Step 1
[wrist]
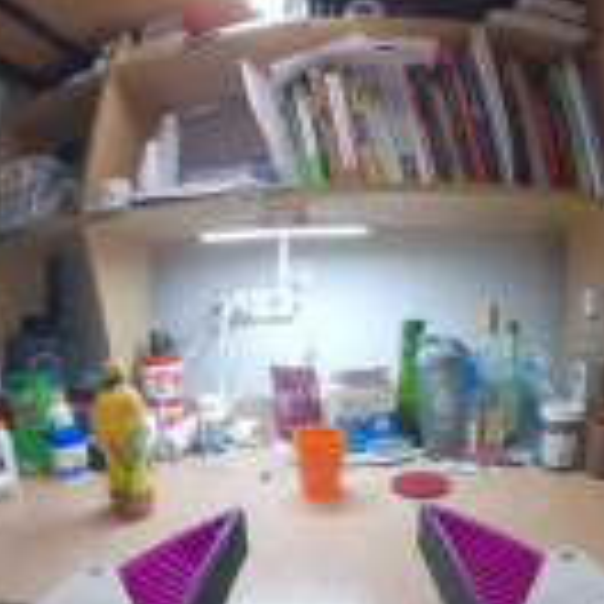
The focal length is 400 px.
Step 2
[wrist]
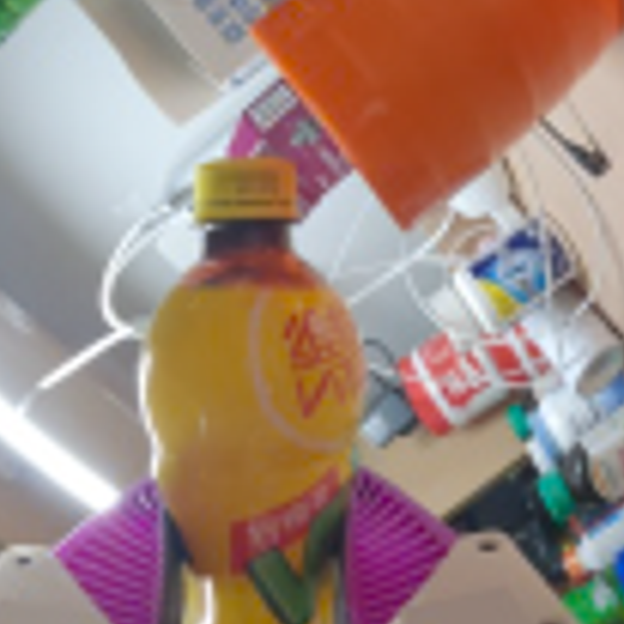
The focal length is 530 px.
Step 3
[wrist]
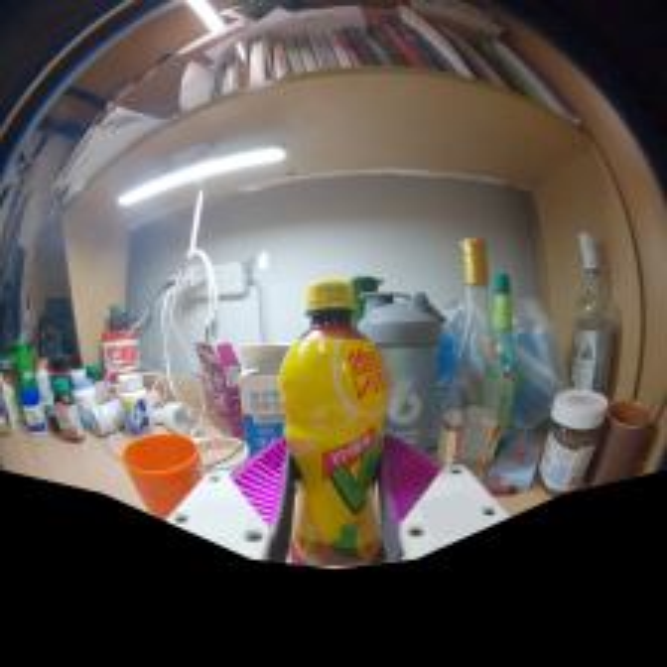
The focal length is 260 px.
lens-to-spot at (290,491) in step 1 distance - 0.549m
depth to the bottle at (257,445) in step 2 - 0.103m
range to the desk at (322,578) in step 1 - 0.325m
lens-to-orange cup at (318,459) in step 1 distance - 0.519m
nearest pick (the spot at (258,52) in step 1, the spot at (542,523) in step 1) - The spot at (542,523) in step 1
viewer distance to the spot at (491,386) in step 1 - 0.621m
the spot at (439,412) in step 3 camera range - 0.262m
